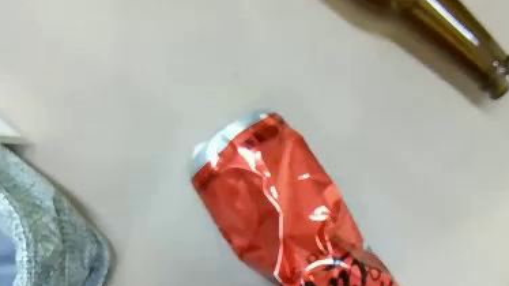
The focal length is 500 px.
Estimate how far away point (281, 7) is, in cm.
26.4
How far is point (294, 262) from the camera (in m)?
0.20
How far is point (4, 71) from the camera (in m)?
0.26
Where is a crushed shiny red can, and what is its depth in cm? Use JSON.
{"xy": [278, 207], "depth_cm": 20.3}
